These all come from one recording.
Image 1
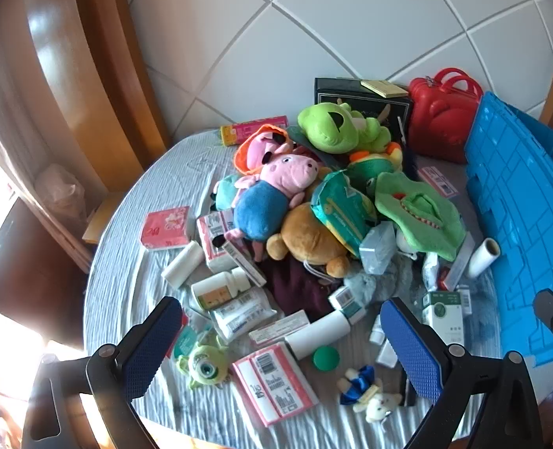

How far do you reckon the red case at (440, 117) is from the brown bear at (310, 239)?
~52.8 cm

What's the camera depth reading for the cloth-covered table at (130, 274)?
~48.4 cm

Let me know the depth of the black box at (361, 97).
~57.6 cm

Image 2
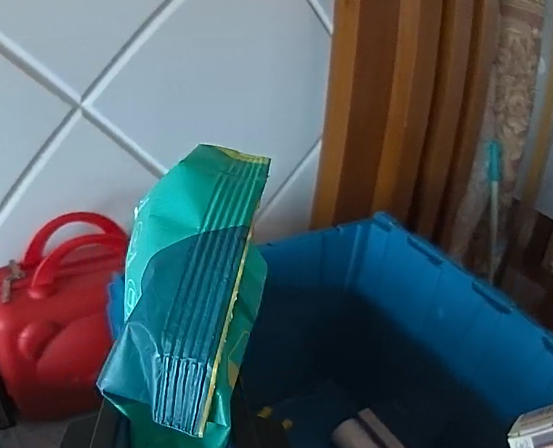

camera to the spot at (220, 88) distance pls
~70.6 cm

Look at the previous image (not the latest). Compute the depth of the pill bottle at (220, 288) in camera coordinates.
~41.4 cm

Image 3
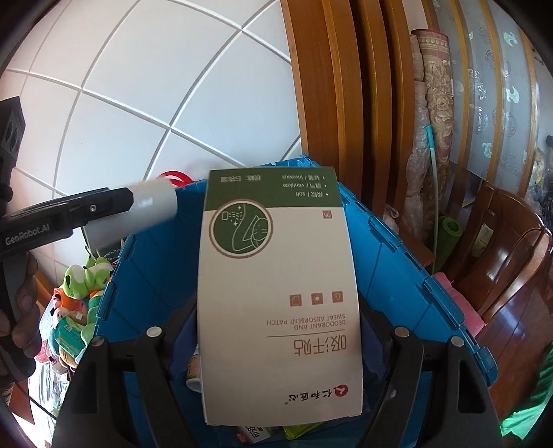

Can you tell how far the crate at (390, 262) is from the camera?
~22.0 cm

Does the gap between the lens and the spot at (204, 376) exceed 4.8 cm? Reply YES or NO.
YES

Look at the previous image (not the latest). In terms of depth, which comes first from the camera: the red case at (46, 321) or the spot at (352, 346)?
the red case at (46, 321)

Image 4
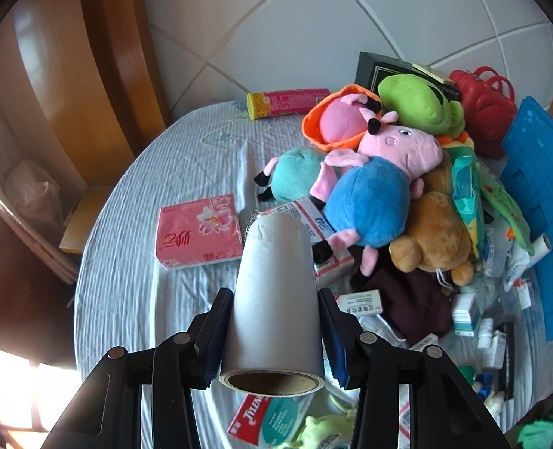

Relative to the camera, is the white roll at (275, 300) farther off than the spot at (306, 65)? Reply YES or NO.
NO

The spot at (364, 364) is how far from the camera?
~6.4 cm

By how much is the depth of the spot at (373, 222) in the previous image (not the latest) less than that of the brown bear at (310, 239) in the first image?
14.0 cm

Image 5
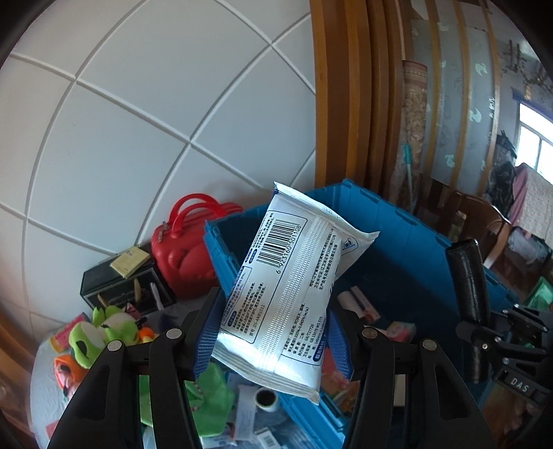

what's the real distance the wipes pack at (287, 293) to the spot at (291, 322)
~1.4 cm

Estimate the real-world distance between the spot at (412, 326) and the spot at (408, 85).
~105.2 cm

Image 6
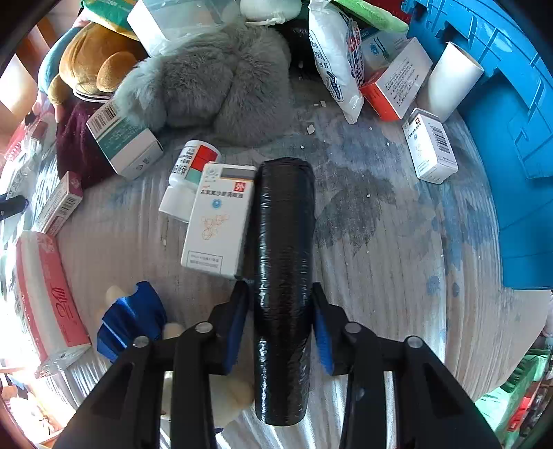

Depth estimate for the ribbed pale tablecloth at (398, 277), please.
~13.3 cm

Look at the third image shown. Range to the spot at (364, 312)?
~8.6 cm

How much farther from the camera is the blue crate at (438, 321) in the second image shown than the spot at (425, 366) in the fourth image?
52.0 cm

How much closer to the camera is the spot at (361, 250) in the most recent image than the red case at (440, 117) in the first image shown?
37.7 cm

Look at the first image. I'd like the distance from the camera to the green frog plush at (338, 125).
~43.9 cm

